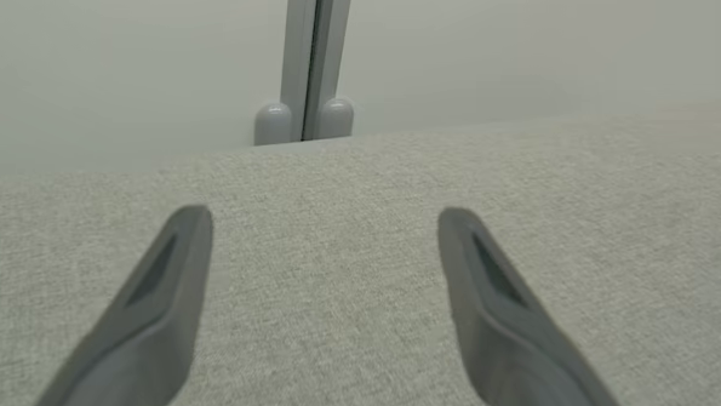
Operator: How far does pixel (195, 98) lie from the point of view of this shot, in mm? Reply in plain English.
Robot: 581 millimeters or so.
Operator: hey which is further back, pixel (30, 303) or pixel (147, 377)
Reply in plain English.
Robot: That's pixel (30, 303).
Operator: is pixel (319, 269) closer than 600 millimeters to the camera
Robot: Yes.
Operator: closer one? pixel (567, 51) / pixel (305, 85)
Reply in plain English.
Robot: pixel (305, 85)
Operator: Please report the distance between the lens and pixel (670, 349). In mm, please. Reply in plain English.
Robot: 213 millimeters from the camera.
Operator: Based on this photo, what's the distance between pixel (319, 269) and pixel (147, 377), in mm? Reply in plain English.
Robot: It comes to 154 millimeters.
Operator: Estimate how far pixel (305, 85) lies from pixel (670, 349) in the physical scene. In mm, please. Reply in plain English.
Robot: Somewhere around 477 millimeters.
